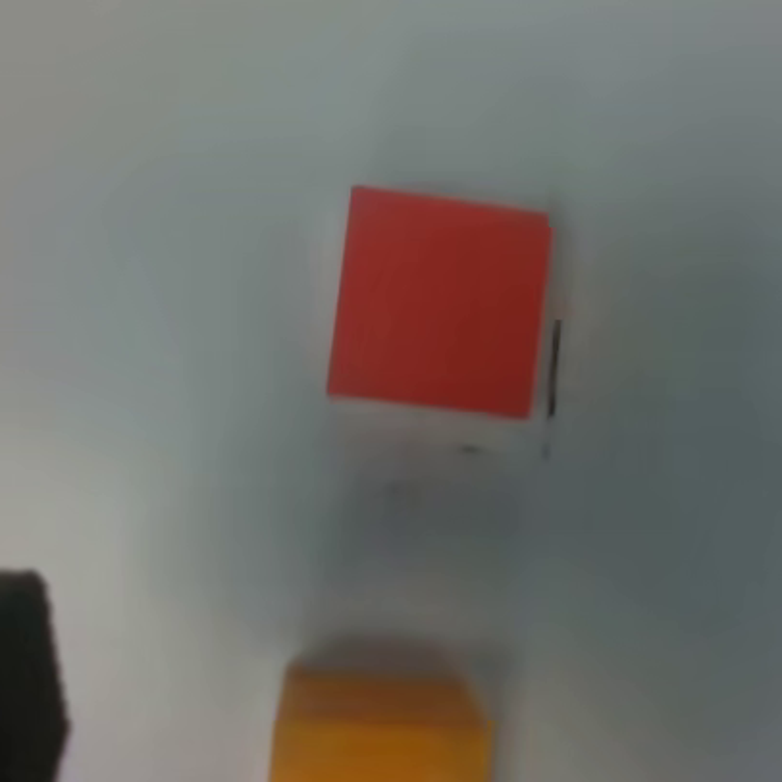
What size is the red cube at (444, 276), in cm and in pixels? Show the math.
True size ≈ 4.0 cm
Edges: (428, 405), (454, 201)
Size in the image = √((454 - 428)² + (405 - 201)²) = 206 px
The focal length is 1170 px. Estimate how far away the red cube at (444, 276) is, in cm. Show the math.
Distance from the camera = focal length × true size / size in the image = 1170 × 4.0 / 206 = 22.7 cm
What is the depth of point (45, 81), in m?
0.264
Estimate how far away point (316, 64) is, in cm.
27.0
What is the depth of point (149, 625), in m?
0.252
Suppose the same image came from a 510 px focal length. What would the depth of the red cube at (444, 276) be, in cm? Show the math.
Distance from the camera = focal length × true size / size in the image = 510 × 4.0 / 206 = 9.9 cm
